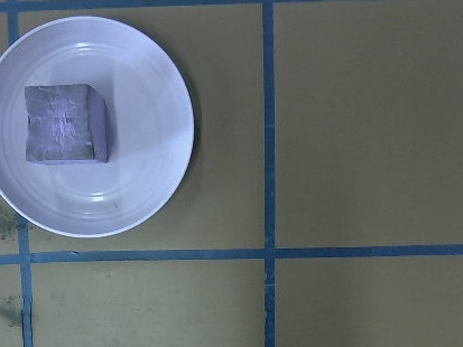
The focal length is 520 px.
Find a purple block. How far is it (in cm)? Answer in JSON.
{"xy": [62, 122], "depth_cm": 43.5}
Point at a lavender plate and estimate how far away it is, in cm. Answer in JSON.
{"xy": [149, 149], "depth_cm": 49.4}
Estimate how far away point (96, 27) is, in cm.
47.0
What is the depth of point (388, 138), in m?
0.488
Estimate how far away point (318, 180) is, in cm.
49.5
